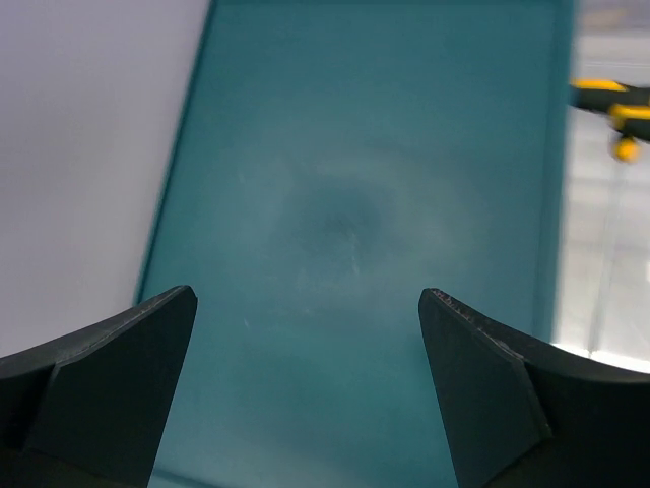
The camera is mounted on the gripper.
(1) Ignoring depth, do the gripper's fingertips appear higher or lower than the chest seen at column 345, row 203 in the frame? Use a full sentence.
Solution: In the frame, the gripper's fingertips appear lower than the chest seen at column 345, row 203.
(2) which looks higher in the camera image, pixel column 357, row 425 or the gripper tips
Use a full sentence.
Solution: In the camera image, the gripper tips appear higher than pixel column 357, row 425.
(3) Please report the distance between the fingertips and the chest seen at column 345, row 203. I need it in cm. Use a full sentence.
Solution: The gap from the gripper tips to the chest seen at column 345, row 203 is around 9.2 cm.
